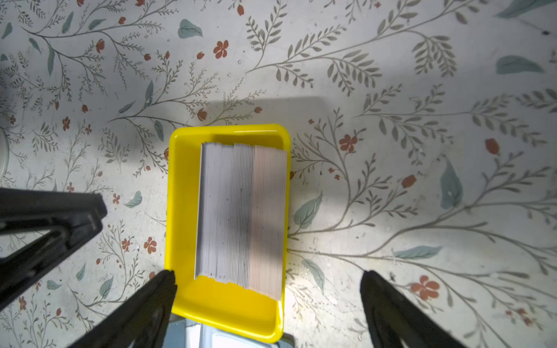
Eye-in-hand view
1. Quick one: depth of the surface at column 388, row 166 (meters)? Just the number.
0.140
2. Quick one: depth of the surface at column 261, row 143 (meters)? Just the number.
0.135
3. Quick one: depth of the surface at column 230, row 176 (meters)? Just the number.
0.126
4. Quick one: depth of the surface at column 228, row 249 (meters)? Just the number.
0.125
